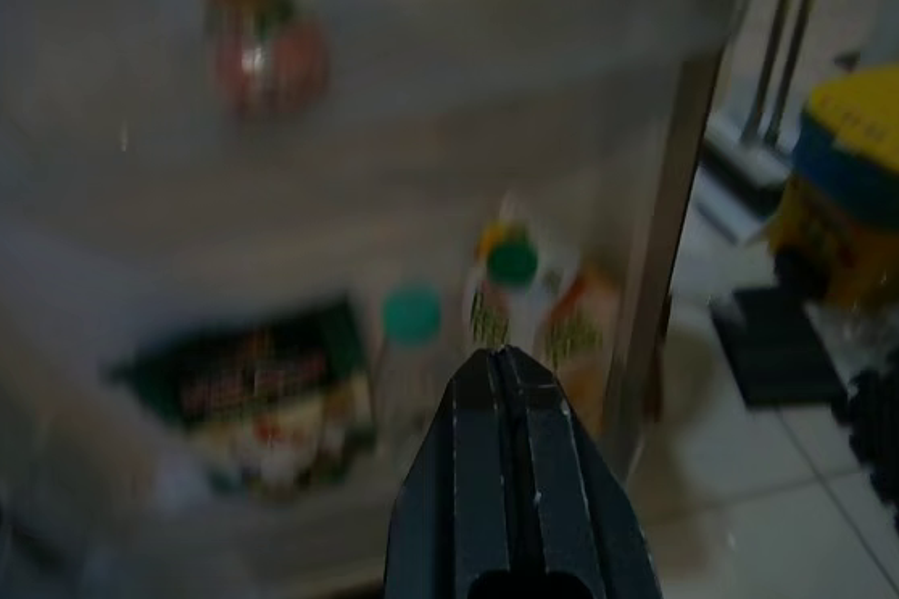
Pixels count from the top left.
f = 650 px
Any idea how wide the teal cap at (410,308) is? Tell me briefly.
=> I'd estimate 29 millimetres.
